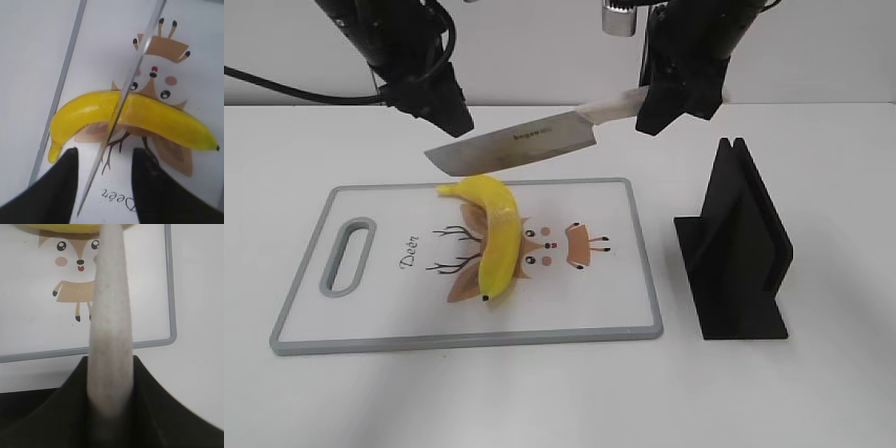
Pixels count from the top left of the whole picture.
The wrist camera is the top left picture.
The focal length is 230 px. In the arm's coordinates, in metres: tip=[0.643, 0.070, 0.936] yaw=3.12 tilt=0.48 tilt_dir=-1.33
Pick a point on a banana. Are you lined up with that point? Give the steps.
Banana: at (155, 114)
Spot straight below the gripper: (120, 145)
Gap right in the picture ≈ 0.038 m
Gap up in the picture ≈ 0.036 m
Picture right, in the arm's axes = (cos(yaw), sin(yaw)) = (cos(3.12), sin(3.12)) = (-1.000, 0.022)
Picture up, in the arm's axes = (-sin(yaw), cos(yaw)) = (-0.022, -1.000)
Move = gap right × picture right + gap up × picture up = 0.038 × (-1.000, 0.022) + 0.036 × (-0.022, -1.000) = (-0.039, -0.035) m
New position = tip + move = (0.643, 0.070) + (-0.039, -0.035) = (0.604, 0.035) m
Distance to move = √((-0.039)² + (-0.035)²) = 0.052 m
Lined up (within 0.02 m)? 0.052 ≥ 0.02, so no
